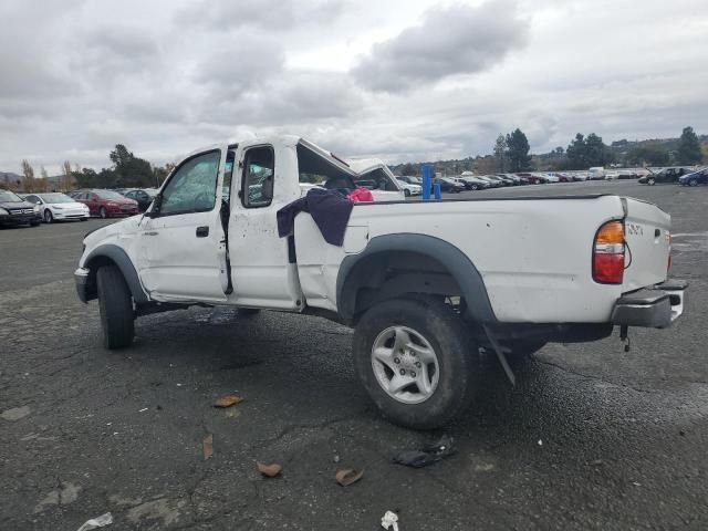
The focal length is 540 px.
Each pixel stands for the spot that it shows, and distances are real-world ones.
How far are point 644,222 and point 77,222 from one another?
1082 inches

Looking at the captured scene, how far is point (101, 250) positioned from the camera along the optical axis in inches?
216

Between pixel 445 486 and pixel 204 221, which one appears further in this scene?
pixel 204 221

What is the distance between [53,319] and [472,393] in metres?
5.87

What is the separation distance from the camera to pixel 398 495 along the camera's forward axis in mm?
2766

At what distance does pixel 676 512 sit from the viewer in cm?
253

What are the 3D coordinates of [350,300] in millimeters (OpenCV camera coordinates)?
(-27, 241, 3699)

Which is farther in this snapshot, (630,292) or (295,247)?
(295,247)

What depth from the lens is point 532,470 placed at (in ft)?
9.67

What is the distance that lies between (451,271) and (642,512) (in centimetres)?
151

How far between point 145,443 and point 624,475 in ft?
9.35

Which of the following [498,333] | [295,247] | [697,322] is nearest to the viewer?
[498,333]

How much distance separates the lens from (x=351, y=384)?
4.34 m

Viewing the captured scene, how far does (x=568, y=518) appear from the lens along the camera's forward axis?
2520 mm

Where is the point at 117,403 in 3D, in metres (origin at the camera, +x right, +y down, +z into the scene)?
(-1.81, 1.06, 4.11)

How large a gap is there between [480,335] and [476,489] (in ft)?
3.21

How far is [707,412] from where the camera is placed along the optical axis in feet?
11.7

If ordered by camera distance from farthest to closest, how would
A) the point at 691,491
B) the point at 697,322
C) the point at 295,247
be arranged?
1. the point at 697,322
2. the point at 295,247
3. the point at 691,491

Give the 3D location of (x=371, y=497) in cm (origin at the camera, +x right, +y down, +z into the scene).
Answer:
(9, 119, 276)

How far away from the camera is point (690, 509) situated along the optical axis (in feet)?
8.37

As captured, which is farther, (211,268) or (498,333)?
(211,268)

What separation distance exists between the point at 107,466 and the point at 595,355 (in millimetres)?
4014

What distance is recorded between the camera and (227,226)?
443 cm
